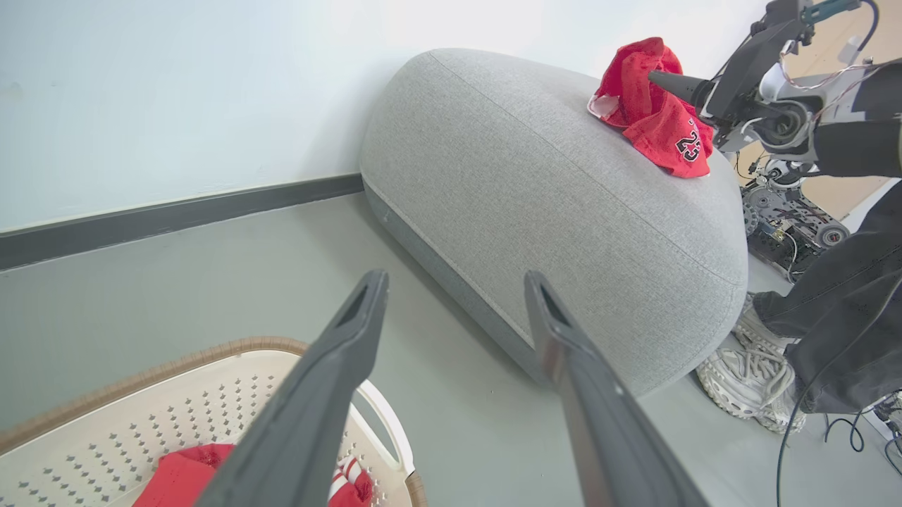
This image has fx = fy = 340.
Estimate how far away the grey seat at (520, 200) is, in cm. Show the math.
Physical size ≈ 52.8 cm
Edge pixels: (375, 110), (729, 329)
Size in the image = √((729 − 375)² + (329 − 110)²) = 416 px
Distance = focal length × physical size ÷ size in the image = 340 × 52.8 ÷ 416 = 43.2 cm
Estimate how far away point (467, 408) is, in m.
0.491
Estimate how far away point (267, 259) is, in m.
0.504
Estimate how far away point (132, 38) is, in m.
0.298
